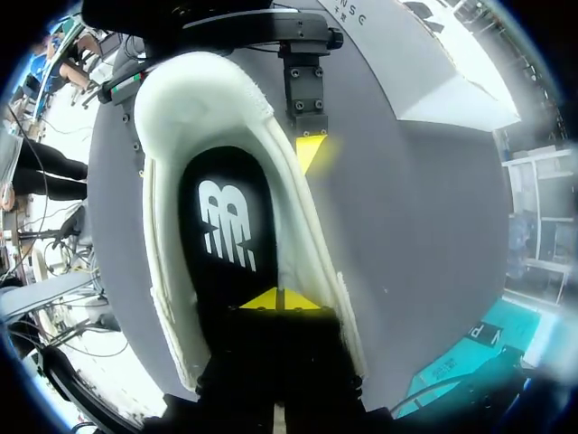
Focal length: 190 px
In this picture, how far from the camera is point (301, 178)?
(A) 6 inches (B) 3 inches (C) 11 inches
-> B
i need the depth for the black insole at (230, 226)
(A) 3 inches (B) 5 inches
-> B
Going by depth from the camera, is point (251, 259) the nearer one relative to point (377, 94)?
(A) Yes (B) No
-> A
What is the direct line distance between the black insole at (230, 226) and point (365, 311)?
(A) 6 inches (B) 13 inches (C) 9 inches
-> A
